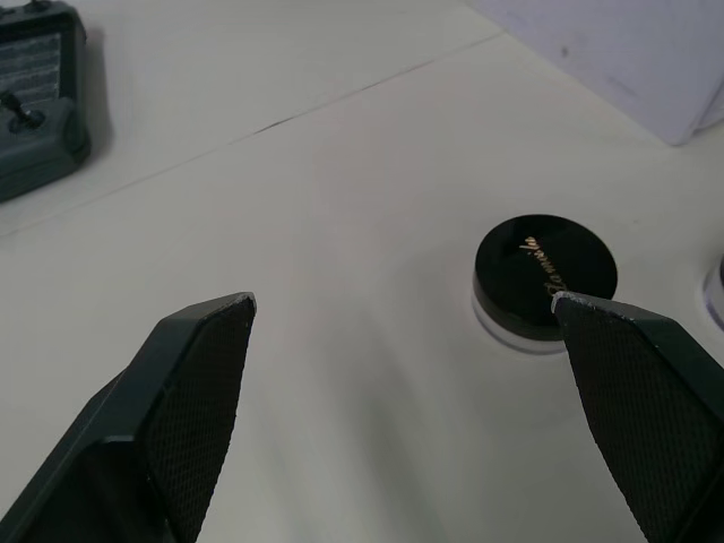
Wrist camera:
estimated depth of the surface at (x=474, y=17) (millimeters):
330
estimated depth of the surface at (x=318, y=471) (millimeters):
162
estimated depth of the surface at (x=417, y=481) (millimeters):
156
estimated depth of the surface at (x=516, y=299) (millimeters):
168
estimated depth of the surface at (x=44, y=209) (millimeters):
281
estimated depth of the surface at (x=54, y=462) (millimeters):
54
